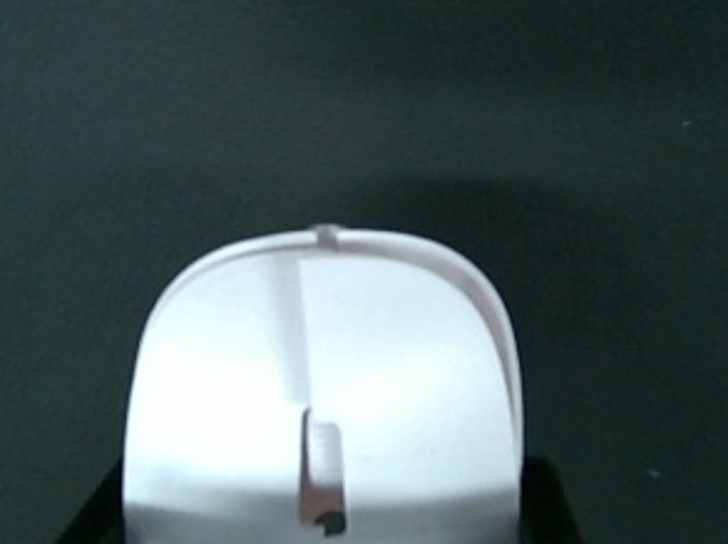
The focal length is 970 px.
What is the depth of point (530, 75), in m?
0.184
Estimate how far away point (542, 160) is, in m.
0.187
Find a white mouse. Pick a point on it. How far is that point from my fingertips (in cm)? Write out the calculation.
Where the fingertips would meet: at (332, 536), depth: about 16.4 cm
White mouse: at (326, 411), depth: about 12.6 cm
Ahead = object depth - fingertip depth = 12.6 - 16.4 = -3.8 cm
Right of the fingertips: about 0.2 cm
Down from the fingertips: about -3.1 cm
Straight-line distance = sqrt(ahead^2 + right^2 + down^2) = sqrt((-3.8)^2 + 0.2^2 + (-3.1)^2) = 4.9 cm
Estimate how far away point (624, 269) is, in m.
0.192
